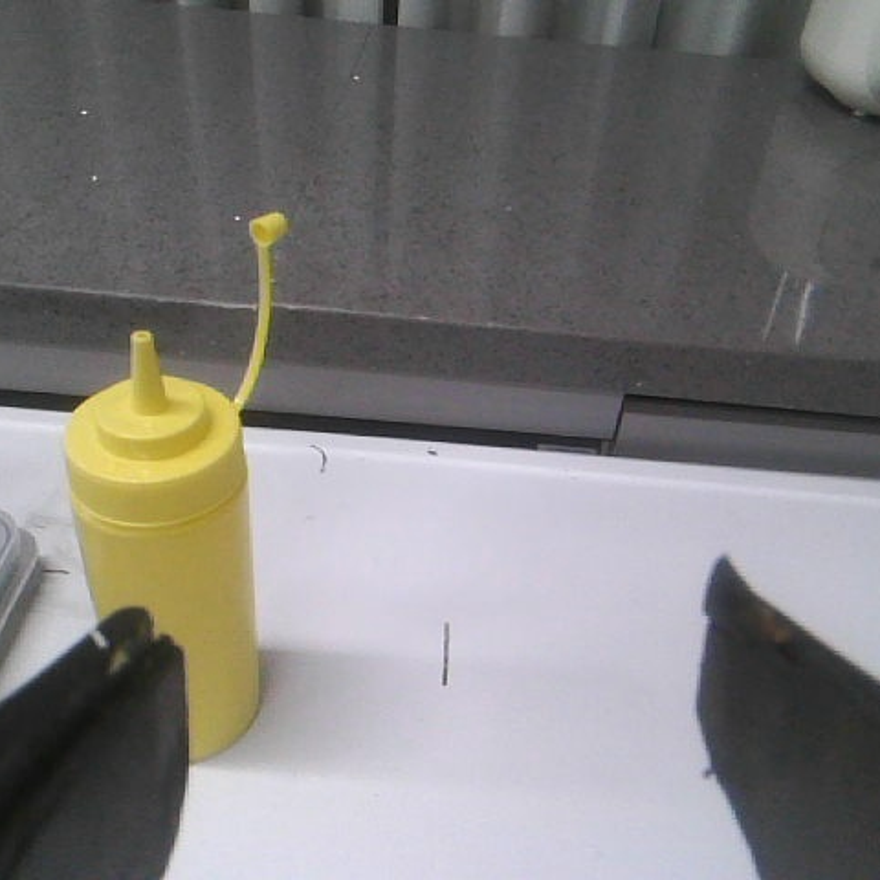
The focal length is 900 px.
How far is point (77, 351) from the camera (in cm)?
55.1
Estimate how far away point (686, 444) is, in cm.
57.9
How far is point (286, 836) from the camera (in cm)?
37.2
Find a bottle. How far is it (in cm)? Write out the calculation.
Pixel: (156, 462)
Opposite edges: (71, 478), (247, 489)
Apparent span = sqrt((247 - 71)^2 + (489 - 478)^2) = 176 px
Physical span: about 6.0 cm
Distance = focal length * physical span / apparent span = 900 * 6.0 / 176 = 30.7 cm
